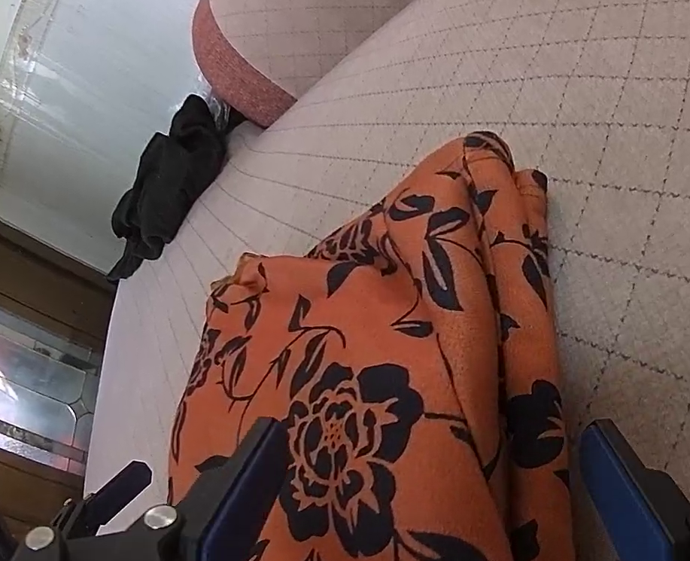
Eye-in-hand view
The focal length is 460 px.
sensor-to-spot at <141, 90> distance ... 86 cm
the spot at <95, 294> depth estimate ... 119 cm
3D dist the spot at <141, 90> to the spot at <138, 126> ... 10 cm
range the spot at <106, 288> to the spot at <54, 483> ... 56 cm
real distance the spot at <83, 455> to the spot at <95, 294> ... 44 cm
